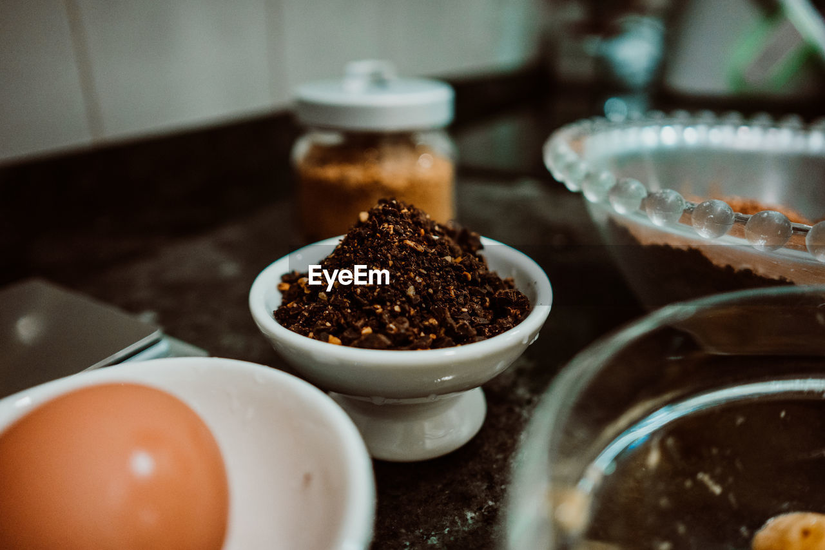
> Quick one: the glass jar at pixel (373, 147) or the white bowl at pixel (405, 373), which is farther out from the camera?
Looks like the glass jar.
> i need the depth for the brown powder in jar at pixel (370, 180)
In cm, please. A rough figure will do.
I'd estimate 30 centimetres.
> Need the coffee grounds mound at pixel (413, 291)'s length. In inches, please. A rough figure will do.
around 3 inches
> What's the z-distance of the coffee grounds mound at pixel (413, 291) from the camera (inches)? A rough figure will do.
The depth is 7 inches.
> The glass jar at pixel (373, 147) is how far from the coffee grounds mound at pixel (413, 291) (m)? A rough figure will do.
They're about 0.14 metres apart.
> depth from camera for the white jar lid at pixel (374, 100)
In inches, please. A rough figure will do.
Its depth is about 11 inches.
